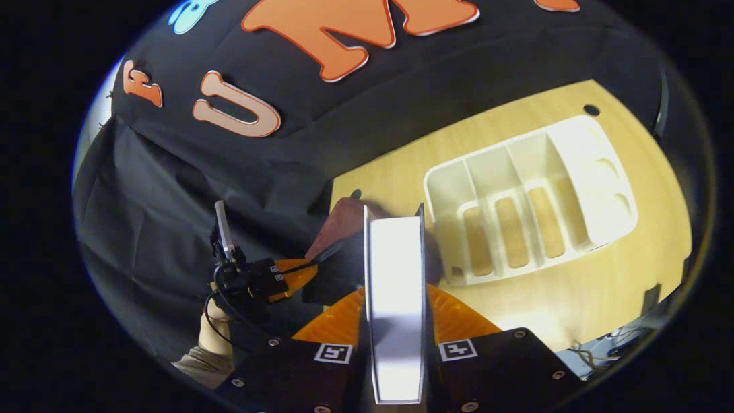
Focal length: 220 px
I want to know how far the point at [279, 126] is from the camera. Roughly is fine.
543 mm.

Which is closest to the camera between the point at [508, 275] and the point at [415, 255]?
The point at [415, 255].

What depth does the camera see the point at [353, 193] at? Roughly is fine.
853 mm.

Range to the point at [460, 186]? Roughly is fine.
426 mm.

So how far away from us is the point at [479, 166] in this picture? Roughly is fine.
358 mm.

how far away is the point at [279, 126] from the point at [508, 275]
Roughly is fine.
738 mm.

